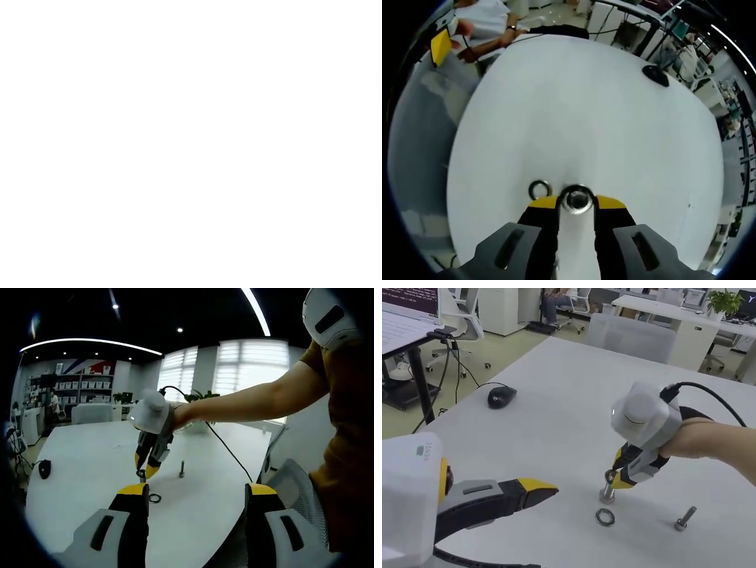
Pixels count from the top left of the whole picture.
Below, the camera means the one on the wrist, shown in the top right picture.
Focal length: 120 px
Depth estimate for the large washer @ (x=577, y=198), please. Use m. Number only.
0.117
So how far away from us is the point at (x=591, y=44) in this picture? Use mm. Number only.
289
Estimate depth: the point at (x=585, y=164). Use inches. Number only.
7.5
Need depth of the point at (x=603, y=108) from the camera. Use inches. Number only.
8.8
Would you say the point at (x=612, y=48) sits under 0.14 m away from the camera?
No
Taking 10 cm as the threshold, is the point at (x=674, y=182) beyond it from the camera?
Yes
